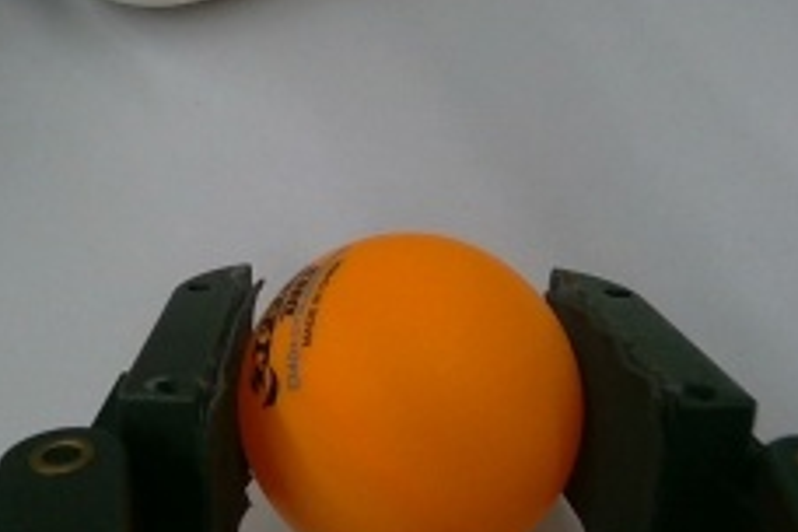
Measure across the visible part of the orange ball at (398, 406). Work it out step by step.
True size ≈ 3.2 cm
Opposite edges: (239, 406), (579, 406)
Apparent size = 579 − 239 = 340 px
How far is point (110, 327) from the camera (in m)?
0.14
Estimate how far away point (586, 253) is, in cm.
13.4
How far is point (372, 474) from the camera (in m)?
0.07
